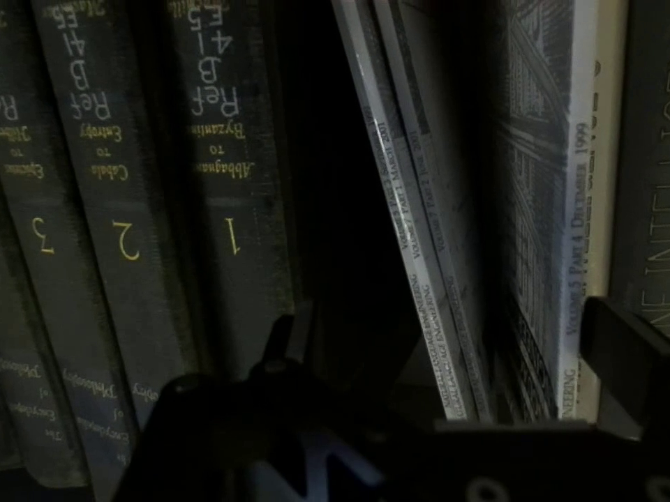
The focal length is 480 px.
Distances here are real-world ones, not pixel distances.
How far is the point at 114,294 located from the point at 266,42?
129 mm

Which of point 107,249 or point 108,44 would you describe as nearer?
point 108,44

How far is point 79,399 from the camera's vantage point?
0.835 ft

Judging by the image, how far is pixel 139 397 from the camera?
0.771 feet

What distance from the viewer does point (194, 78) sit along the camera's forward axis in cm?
17.9

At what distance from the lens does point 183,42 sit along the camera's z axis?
0.576 ft

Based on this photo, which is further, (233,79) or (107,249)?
(107,249)

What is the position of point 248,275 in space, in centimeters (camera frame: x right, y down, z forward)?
(-3.6, 1.0, 20.1)

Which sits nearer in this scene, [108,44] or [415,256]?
[108,44]

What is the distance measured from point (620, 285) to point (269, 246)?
0.540 feet

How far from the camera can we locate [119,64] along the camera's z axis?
174 millimetres

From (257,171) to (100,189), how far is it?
68mm

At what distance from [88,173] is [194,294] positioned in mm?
65

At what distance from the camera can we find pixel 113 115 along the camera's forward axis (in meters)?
0.182

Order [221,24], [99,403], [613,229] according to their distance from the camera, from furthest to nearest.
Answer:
[99,403], [613,229], [221,24]

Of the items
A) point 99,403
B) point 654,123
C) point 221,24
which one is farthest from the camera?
point 99,403

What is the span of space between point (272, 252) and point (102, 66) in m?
0.090

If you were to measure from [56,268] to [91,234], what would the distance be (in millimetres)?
29

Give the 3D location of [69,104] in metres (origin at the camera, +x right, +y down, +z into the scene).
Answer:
(-0.103, -0.057, 0.191)

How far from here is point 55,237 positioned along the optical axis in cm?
21.7

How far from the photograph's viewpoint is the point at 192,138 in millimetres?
189

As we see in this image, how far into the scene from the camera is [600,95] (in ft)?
0.629

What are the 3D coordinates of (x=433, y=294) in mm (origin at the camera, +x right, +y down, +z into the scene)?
(44, 19, 208)
